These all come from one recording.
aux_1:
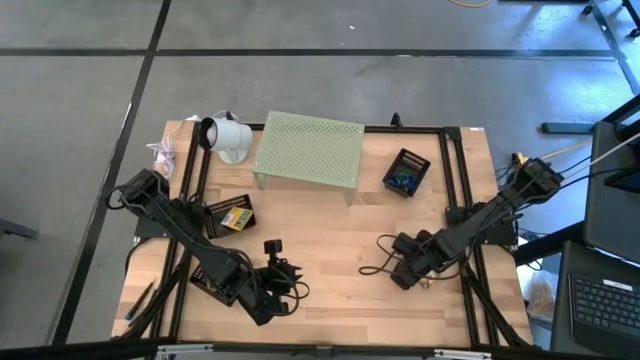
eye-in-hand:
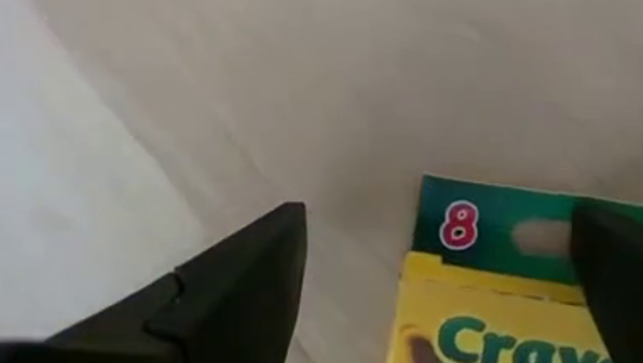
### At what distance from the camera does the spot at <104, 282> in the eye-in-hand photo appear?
It's about 5.0in away.

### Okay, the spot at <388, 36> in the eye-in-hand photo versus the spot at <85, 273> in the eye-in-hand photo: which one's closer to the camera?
The closer one is the spot at <388, 36> in the eye-in-hand photo.

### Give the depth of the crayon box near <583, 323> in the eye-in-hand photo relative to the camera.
Maybe 3.9in.

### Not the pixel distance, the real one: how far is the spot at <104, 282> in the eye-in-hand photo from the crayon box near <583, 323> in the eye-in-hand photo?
Approximately 3.9in.

